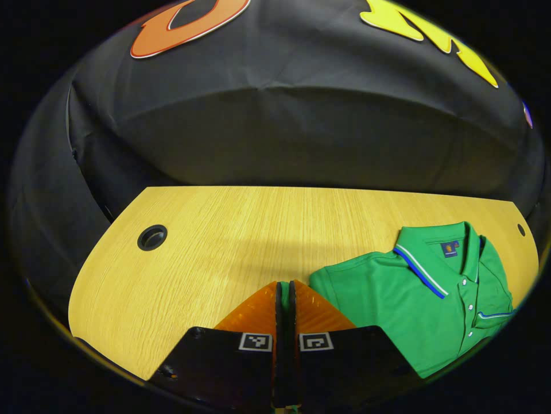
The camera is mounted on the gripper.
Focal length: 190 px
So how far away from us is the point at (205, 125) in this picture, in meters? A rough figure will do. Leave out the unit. 0.24
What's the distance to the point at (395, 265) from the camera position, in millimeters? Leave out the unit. 167
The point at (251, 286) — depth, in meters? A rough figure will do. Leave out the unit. 0.17
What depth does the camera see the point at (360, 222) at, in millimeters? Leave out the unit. 232
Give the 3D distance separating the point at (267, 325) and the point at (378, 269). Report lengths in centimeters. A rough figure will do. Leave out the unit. 15
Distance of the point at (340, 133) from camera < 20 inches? Yes.
